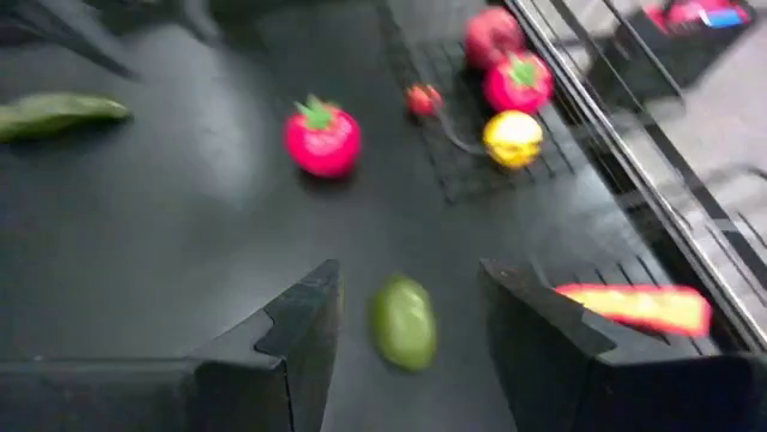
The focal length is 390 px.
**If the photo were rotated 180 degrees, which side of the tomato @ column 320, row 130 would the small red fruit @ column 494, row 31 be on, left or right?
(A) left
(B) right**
A

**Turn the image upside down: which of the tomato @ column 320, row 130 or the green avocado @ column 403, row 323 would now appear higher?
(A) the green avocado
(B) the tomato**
A

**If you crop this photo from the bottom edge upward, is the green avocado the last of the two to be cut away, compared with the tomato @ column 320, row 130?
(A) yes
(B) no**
B

